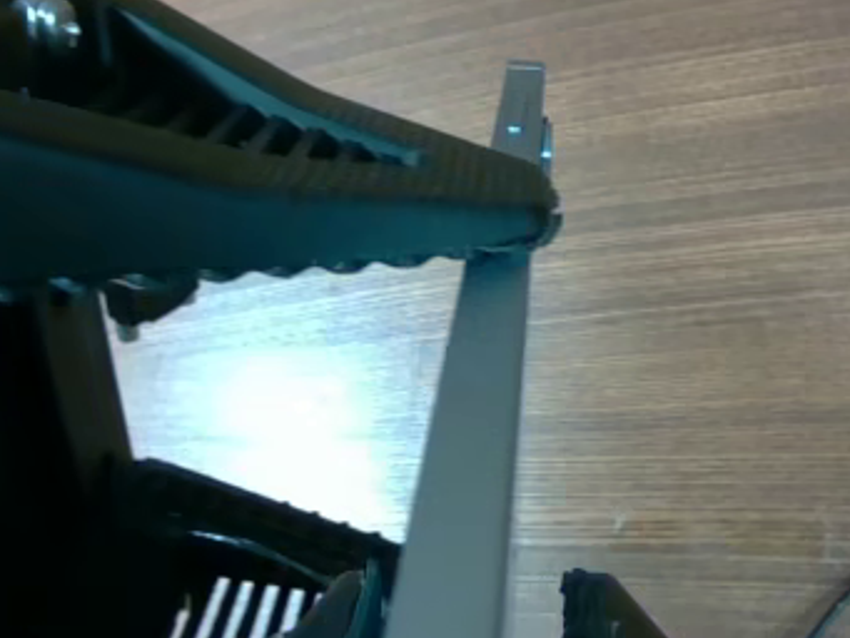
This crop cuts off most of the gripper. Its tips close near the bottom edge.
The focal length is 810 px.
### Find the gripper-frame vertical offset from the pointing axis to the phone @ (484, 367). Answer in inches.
Approximately 1.1 inches up.

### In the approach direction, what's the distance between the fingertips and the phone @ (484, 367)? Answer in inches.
Approx. 0.3 inches.

